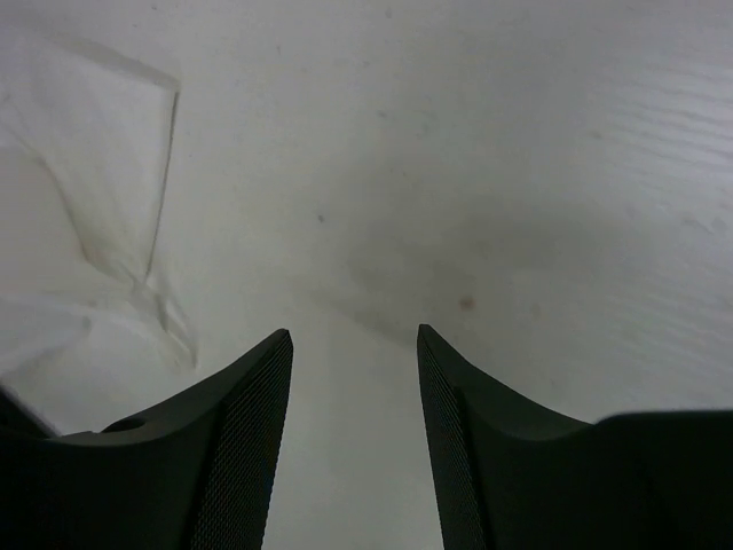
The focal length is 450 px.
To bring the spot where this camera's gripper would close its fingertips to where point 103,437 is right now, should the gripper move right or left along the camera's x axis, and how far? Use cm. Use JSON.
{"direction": "left", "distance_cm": 3.3}

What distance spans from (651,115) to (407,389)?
12.7cm

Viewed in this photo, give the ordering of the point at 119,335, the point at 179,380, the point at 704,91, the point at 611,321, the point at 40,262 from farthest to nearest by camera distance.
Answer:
the point at 40,262 > the point at 119,335 > the point at 179,380 > the point at 611,321 > the point at 704,91

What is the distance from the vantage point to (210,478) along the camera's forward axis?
0.244 ft

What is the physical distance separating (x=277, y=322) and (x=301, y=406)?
4.1 centimetres

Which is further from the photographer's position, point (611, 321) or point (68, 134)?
point (68, 134)

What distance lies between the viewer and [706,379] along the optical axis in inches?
5.35

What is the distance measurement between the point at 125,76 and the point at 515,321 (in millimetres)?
230

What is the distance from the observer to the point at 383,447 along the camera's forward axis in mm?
193

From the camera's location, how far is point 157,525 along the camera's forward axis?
61mm

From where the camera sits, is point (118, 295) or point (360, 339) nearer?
point (360, 339)

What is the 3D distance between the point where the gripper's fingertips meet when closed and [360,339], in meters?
0.042

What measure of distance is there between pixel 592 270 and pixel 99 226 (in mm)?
262

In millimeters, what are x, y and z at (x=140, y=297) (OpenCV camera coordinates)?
(-130, 10, 255)

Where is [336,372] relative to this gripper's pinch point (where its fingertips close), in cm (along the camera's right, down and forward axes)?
(-0.9, 2.2, 5.0)

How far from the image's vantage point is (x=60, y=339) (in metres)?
0.302

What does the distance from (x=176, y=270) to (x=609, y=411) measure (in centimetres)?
20.8

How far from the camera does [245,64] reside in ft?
0.648

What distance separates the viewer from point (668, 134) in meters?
0.131

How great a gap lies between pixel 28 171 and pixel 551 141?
0.318 meters

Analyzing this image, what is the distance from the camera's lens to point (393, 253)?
0.178 metres

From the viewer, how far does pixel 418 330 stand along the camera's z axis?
0.528 feet

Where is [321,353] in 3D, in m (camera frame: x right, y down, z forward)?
(-0.021, 0.033, 0.201)

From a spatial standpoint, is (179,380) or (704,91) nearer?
(704,91)

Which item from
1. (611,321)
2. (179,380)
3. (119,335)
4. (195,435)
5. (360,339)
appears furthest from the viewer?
(119,335)

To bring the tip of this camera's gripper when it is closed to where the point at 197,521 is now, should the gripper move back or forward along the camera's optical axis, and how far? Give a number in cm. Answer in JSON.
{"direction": "back", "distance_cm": 8.0}

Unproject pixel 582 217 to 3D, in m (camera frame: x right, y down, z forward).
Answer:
(0.069, -0.020, 0.145)
